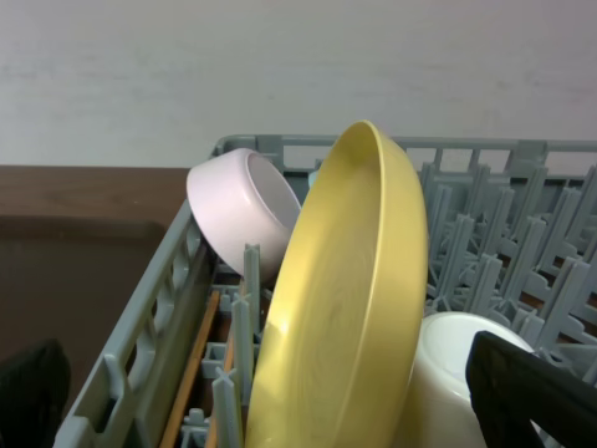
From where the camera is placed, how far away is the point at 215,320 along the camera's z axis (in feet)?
1.074

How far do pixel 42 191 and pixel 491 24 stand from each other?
0.631 metres

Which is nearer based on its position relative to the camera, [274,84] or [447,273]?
[447,273]

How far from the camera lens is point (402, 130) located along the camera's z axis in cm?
58.1

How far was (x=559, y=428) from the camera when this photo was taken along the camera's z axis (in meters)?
0.071

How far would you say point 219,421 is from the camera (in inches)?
7.57

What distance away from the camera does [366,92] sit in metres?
0.555

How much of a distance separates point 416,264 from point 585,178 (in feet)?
1.499

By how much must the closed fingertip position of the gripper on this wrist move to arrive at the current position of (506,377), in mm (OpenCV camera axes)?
(51, -4, -10)

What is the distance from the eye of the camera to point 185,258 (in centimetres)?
29.3

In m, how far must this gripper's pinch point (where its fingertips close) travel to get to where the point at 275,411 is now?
0.162

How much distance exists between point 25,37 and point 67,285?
377mm

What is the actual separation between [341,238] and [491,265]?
10.7 centimetres

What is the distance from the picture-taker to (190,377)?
0.876ft

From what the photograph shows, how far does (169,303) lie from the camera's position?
25.8 centimetres

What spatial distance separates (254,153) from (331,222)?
0.127m

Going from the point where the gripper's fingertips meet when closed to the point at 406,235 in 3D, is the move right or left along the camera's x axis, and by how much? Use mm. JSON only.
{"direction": "right", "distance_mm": 40}

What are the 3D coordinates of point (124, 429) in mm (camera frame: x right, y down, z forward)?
(-84, 99, 187)

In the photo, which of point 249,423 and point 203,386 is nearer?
point 249,423

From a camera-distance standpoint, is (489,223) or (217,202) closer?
(217,202)

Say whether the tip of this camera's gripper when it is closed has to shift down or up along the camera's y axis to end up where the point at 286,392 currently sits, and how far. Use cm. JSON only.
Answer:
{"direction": "down", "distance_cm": 6.7}

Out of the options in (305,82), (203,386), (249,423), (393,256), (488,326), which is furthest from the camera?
(305,82)

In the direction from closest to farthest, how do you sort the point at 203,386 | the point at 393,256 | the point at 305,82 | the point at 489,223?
1. the point at 393,256
2. the point at 203,386
3. the point at 489,223
4. the point at 305,82

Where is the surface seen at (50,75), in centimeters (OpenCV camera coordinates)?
(-35.1, -21.1, 53.6)

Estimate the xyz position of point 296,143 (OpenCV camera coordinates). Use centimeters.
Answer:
(-0.3, -9.1, 45.8)

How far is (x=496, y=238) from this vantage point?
40.9 cm

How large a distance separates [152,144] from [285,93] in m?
0.212
